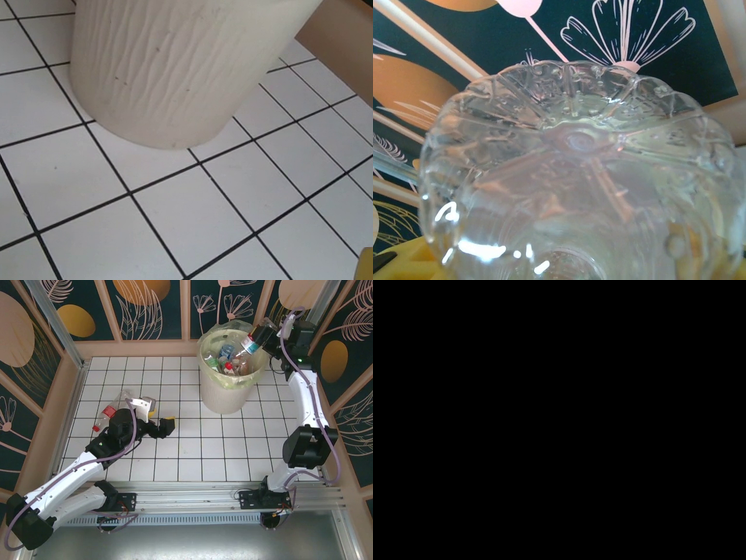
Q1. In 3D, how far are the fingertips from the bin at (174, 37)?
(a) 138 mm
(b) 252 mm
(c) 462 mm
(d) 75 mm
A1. b

